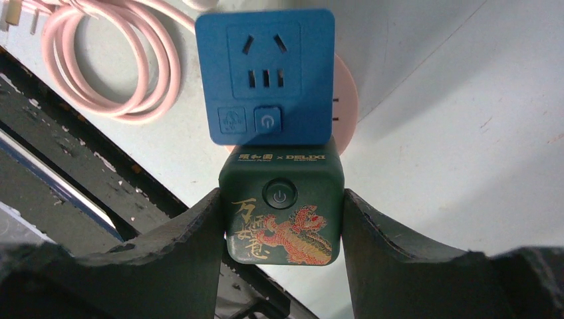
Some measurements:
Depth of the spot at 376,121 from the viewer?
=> 8.6 inches
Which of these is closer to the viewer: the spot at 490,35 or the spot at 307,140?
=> the spot at 307,140
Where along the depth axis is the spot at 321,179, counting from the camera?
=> 4.8 inches
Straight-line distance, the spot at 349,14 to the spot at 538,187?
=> 7.9 inches
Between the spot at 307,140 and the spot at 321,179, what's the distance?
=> 0.9 inches
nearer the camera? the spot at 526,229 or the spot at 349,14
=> the spot at 349,14
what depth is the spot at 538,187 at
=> 8.8 inches
